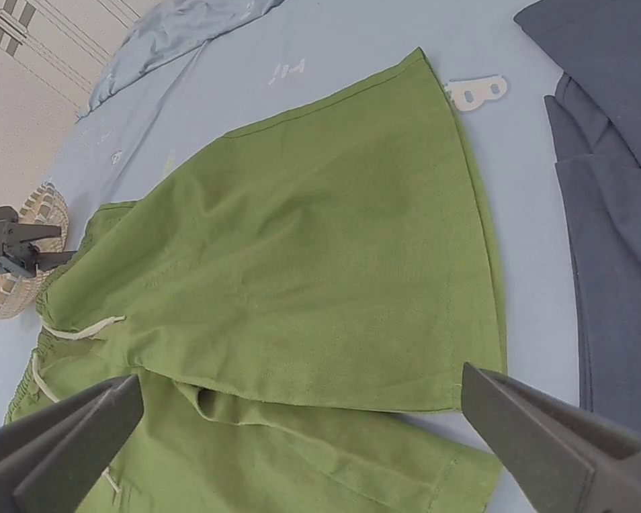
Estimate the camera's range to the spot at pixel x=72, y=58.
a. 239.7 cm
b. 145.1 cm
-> b
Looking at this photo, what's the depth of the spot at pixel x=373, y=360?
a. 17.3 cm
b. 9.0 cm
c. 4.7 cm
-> a
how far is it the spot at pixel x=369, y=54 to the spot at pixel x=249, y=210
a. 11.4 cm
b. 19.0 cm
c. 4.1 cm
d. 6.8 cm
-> b
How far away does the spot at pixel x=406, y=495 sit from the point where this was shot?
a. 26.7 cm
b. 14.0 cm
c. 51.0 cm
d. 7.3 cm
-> b
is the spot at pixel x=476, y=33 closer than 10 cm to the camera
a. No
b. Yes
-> a
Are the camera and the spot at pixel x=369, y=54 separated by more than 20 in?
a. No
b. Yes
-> a
